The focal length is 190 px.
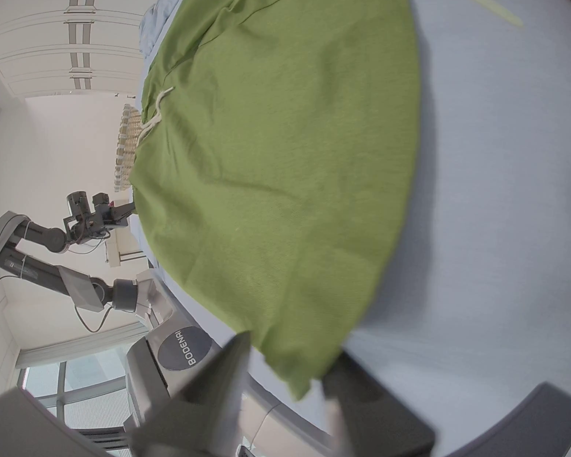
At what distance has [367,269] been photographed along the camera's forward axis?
6.6 cm

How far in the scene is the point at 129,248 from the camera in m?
2.63

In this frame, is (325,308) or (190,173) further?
(190,173)

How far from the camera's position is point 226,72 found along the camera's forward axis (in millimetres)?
118

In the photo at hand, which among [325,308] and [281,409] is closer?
[325,308]

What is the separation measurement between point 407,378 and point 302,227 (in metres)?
0.09

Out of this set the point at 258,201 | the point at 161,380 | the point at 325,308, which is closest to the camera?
the point at 325,308

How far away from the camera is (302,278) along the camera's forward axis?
0.09 m

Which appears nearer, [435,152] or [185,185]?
[435,152]

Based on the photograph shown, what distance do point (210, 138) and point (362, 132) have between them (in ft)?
0.35

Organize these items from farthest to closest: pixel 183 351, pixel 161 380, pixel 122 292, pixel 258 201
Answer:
1. pixel 122 292
2. pixel 183 351
3. pixel 161 380
4. pixel 258 201

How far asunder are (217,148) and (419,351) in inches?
6.43

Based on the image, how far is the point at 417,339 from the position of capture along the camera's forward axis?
0.06m

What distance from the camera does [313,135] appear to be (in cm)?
8.4

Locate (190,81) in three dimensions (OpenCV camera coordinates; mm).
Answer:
(-94, -151, 151)

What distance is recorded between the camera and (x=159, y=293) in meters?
0.36

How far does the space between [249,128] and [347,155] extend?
0.222 ft

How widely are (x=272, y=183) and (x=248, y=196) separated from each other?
17mm

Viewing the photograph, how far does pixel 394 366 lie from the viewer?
0.223 ft

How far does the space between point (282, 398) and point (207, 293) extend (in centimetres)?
11.2

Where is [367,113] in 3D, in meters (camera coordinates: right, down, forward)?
(0.033, -0.046, 0.066)

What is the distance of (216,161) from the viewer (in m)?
0.13

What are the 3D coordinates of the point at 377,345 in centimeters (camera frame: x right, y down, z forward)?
(4.4, 5.4, 7.4)
